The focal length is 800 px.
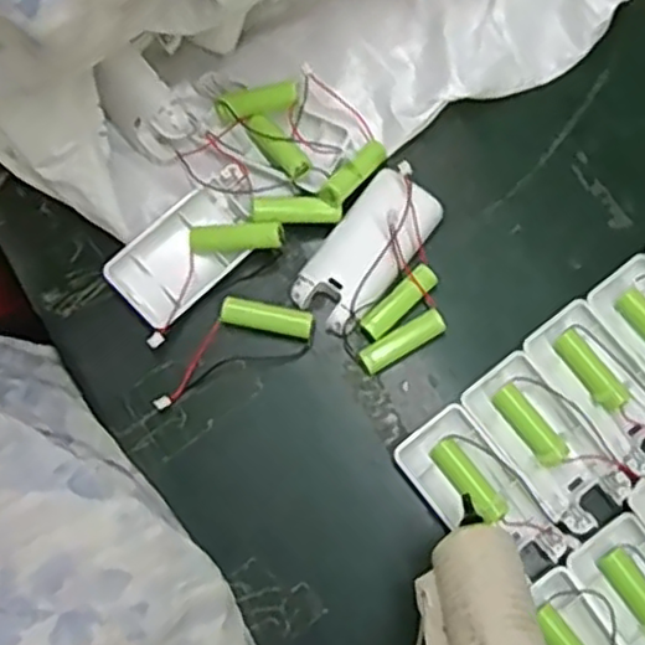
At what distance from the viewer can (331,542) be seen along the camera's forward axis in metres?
0.42

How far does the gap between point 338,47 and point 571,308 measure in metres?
0.21

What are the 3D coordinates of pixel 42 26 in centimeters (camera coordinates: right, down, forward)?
(-10.8, -11.5, 32.8)

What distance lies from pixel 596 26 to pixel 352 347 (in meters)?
0.24

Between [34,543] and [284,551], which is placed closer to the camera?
[34,543]

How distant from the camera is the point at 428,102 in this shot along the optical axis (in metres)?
0.46

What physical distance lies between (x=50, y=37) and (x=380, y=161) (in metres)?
0.19

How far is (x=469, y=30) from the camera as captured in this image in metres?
0.47

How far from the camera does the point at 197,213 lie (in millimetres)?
454

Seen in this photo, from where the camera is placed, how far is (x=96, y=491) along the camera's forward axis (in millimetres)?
286

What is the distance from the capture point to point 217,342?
1.463 feet

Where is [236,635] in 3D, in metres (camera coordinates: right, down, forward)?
(-0.034, 0.126, 0.323)

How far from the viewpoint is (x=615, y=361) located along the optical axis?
422 millimetres

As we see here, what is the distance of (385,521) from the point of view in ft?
1.38

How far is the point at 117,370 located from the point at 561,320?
243mm

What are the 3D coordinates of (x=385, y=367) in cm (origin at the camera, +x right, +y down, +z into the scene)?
(3.5, 2.5, 44.2)

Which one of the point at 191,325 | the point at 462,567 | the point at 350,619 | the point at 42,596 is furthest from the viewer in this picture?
the point at 191,325

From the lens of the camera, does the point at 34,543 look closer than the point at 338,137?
Yes

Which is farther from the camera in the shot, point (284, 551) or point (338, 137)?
point (338, 137)

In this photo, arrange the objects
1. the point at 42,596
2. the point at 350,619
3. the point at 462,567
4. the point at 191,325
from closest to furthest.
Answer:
the point at 42,596 → the point at 462,567 → the point at 350,619 → the point at 191,325

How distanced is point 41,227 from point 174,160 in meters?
0.09

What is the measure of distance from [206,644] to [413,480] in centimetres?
14.2

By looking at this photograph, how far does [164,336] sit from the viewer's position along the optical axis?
443 mm
